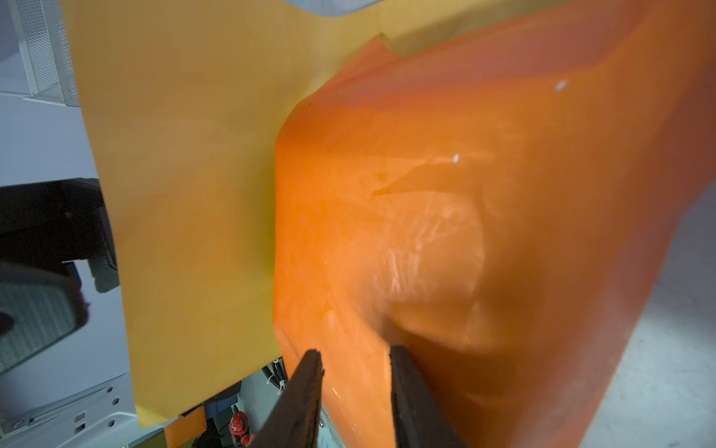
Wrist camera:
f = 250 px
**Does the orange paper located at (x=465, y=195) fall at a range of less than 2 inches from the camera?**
no

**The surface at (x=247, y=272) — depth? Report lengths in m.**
0.161 metres

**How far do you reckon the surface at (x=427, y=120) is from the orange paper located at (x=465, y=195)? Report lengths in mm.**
24 millimetres

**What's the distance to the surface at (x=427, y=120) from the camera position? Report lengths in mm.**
77 millimetres

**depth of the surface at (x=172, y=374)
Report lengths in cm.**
15.0 centimetres

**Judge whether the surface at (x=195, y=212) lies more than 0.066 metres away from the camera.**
yes

